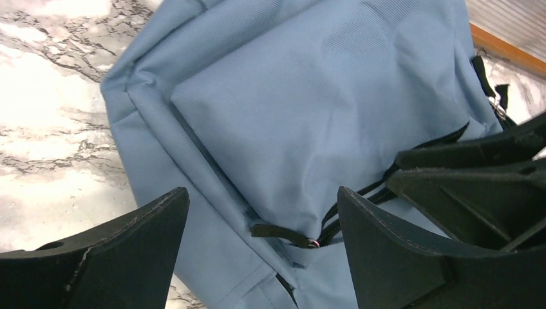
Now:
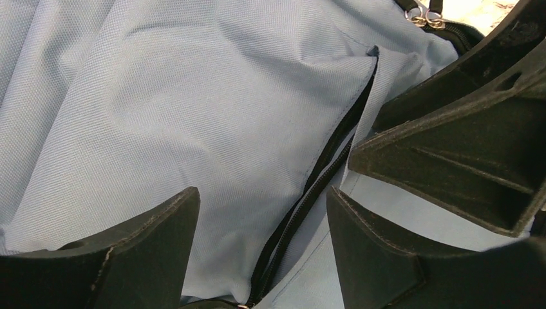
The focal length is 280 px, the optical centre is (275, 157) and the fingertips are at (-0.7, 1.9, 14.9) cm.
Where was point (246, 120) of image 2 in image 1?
[379, 106]
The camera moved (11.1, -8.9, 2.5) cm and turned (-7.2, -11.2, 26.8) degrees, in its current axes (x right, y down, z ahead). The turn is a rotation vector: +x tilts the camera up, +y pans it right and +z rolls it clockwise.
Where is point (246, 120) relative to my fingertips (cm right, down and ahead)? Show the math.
In image 1: (379, 106)
Lens distortion: small
Without the rotation = (379, 106) rotated by (7.2, 11.2, -26.8) degrees = (402, 2)
Disparity in x = 402 - 246 = 156 px
Pixels from centre = 402 - 275 = 127 px
Depth = (focal length * move right - pixels from centre * move ahead) / disparity = (280 * 11.1 - 127 * 2.5) / 156 = (3108 - 317.5) / 156 = 2790.5 / 156 = 17.9 cm
Right of the camera = (x - centre x) * depth / focal length = (246 - 275) * 17.9 / 280 = -1.9 cm
Down from the camera = (y - centre y) * depth / focal length = (120 - 157) * 17.9 / 280 = -2.4 cm
From the fingertips = (right, down, depth) - fingertips = (-1.9, -2.4, 17.9) - (-0.7, 1.9, 14.9) = (-1.2, -4.3, 3.0) cm
Is that point where the fingertips would close? no
